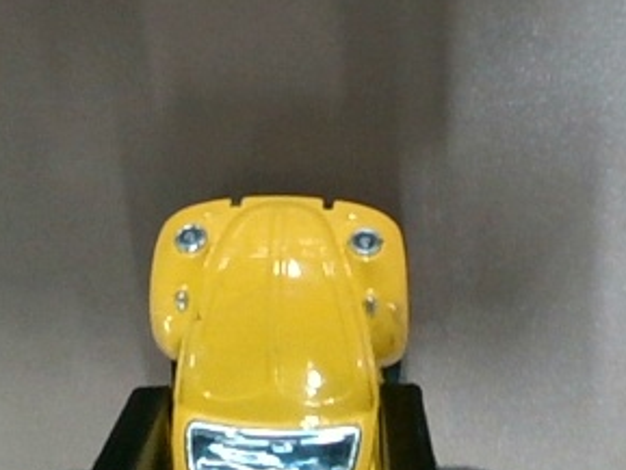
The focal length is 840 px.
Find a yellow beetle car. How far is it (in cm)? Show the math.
Location: (276, 291)
Endpoints: (174, 416), (377, 416)
Apparent size = 377 - 174 = 203 px
Real size ~ 3.3 cm
Depth = focal length * real size / apparent size = 840 * 3.3 / 203 = 13.7 cm
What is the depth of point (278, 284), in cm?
14.3
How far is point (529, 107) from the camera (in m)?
0.152
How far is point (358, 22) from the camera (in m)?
0.152
